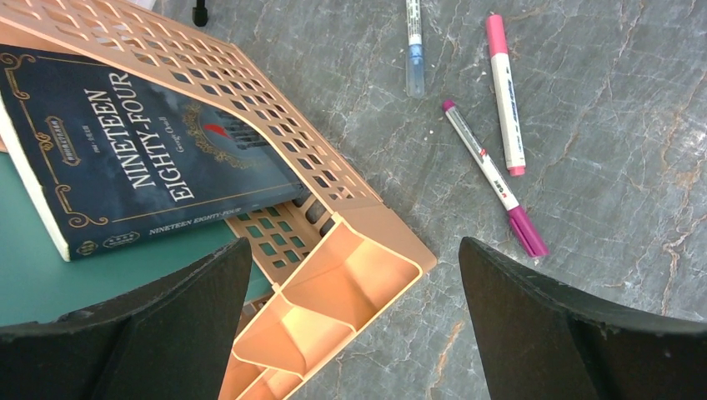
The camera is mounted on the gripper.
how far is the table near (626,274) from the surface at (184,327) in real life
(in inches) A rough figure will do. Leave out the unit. 11
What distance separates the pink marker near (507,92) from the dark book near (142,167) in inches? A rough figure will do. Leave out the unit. 10
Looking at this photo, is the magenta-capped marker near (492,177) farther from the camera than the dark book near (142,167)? Yes.
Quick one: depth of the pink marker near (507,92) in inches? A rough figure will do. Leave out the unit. 11
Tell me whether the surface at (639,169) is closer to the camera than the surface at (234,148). Yes.
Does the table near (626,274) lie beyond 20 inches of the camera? No.
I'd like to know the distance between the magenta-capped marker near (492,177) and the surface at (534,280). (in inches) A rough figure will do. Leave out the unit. 8
